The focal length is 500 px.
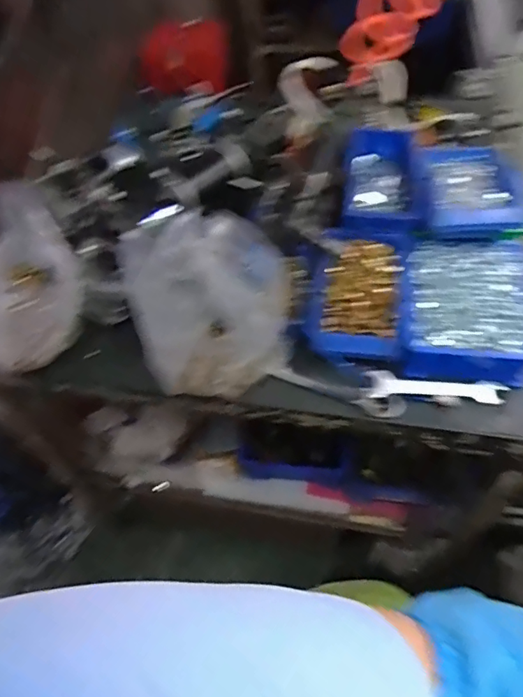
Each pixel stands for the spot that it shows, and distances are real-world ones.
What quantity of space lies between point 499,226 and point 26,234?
0.608 meters

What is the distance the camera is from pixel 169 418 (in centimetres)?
90.7

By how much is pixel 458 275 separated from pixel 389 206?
0.138 metres

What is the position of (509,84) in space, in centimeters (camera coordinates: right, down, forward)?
(52.7, -56.2, 104.5)

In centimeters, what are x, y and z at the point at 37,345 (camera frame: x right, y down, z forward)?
(-28.6, -0.3, 62.6)

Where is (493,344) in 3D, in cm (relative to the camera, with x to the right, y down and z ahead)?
(27.1, -0.5, 58.7)

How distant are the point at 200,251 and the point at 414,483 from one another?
0.609 metres

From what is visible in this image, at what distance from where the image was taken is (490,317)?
59.8 centimetres

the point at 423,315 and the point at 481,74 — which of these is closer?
the point at 423,315

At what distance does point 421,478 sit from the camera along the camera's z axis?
0.928m

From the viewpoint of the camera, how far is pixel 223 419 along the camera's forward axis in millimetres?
954

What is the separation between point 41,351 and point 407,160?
1.867 feet

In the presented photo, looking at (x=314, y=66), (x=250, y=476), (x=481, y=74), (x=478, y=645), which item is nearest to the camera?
(x=478, y=645)

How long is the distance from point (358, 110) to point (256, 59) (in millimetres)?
1505

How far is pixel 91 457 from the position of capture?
3.331 ft

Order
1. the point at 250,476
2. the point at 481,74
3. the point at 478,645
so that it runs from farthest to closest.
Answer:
the point at 481,74, the point at 250,476, the point at 478,645

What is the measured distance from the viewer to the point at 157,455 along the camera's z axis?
95.1cm

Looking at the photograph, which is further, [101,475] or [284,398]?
[101,475]

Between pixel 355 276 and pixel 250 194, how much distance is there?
0.197 metres

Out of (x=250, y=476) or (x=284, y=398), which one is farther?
(x=250, y=476)

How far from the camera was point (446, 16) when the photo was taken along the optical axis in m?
1.321

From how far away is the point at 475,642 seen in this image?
0.240 meters

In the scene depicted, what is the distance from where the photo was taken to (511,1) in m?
1.224
